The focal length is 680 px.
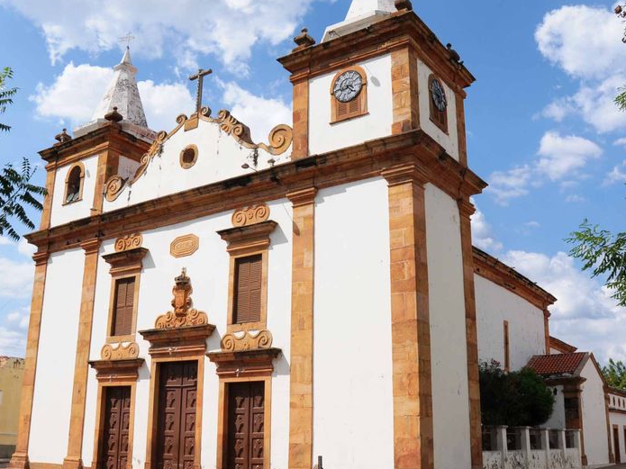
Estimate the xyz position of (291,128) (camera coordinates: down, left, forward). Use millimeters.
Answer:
(-2888, 589, 18416)

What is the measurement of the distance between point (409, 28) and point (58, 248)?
1420 centimetres

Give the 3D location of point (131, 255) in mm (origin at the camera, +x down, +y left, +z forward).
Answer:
(629, 5527, 20670)

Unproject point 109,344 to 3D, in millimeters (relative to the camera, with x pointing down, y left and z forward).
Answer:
(3323, 6162, 20497)

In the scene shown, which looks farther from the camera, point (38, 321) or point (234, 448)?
point (38, 321)

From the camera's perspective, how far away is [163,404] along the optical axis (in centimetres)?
1898

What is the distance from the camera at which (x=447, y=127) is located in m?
18.6

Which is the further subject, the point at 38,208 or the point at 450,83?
the point at 450,83

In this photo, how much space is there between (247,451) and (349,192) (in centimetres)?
693

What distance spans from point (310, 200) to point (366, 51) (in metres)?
4.08

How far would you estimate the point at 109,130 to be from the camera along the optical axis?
22971mm

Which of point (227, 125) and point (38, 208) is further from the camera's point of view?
point (227, 125)

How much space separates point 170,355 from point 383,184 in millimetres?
7677

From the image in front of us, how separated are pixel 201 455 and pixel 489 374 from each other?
9376 mm

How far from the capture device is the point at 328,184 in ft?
55.8

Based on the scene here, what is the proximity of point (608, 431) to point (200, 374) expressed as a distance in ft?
71.1

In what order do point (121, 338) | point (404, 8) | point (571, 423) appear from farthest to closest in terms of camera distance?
point (571, 423)
point (121, 338)
point (404, 8)

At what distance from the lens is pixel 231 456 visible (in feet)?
56.4

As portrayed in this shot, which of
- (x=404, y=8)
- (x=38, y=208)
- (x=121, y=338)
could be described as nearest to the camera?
(x=38, y=208)

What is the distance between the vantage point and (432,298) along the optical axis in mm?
15737

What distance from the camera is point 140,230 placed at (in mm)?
20937

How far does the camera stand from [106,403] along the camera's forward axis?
66.4 feet

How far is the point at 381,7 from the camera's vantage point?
18757 millimetres
